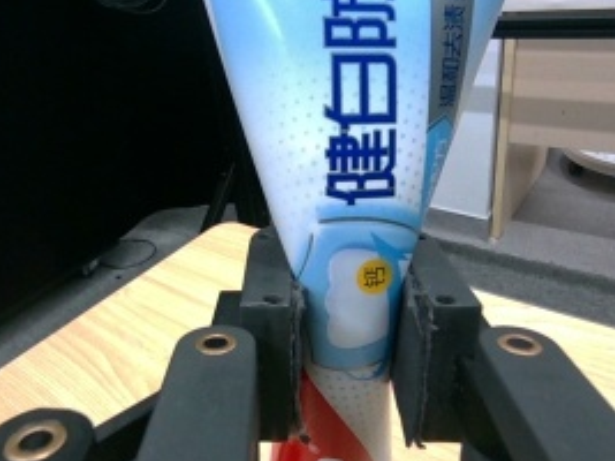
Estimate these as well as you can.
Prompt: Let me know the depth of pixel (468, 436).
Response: That's 3.0 inches.

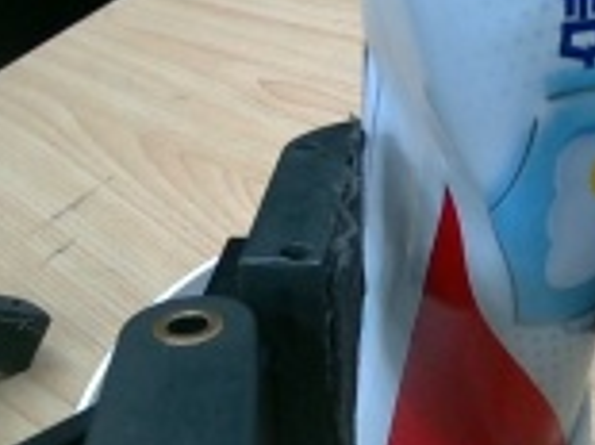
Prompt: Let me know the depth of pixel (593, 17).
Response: That's 2.8 inches.

